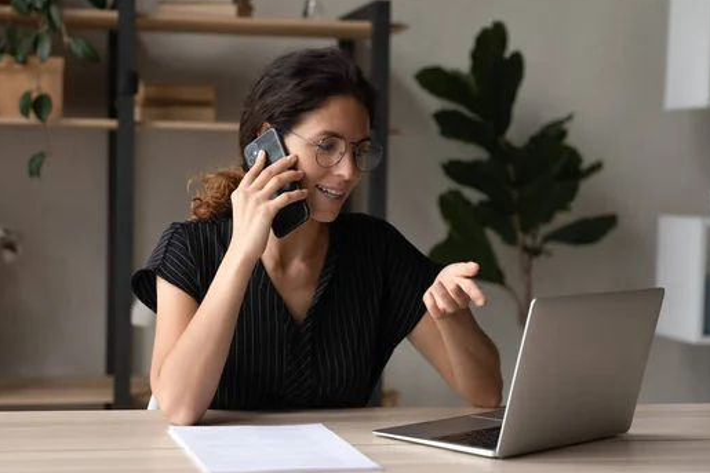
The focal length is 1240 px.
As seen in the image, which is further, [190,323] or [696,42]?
[696,42]

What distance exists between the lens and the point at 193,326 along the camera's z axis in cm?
204

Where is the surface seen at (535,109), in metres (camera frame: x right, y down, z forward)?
(0.64, -0.45, 4.40)

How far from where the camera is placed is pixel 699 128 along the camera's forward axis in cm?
458

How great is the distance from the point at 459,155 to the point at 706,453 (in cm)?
258

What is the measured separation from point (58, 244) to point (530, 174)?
1559 mm

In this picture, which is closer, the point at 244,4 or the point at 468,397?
the point at 468,397

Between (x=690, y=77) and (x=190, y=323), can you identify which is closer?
(x=190, y=323)

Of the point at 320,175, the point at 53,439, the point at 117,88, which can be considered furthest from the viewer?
the point at 117,88

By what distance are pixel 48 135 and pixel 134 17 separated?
625 millimetres

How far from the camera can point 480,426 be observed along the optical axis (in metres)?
1.95

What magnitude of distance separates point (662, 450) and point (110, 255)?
248 cm

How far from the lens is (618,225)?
4.54 meters

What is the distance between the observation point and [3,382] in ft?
12.6

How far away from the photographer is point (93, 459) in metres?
1.67

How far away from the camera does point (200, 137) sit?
4123mm

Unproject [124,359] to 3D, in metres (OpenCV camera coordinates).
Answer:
(-0.68, 0.36, 3.63)

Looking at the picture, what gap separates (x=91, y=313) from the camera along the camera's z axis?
160 inches

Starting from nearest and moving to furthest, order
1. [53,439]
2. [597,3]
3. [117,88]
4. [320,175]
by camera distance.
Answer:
[53,439] < [320,175] < [117,88] < [597,3]

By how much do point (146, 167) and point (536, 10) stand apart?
4.86 ft

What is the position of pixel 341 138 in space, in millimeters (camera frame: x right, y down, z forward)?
(-24, -174, 2194)

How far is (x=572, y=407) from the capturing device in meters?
1.82

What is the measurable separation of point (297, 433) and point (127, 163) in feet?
6.36
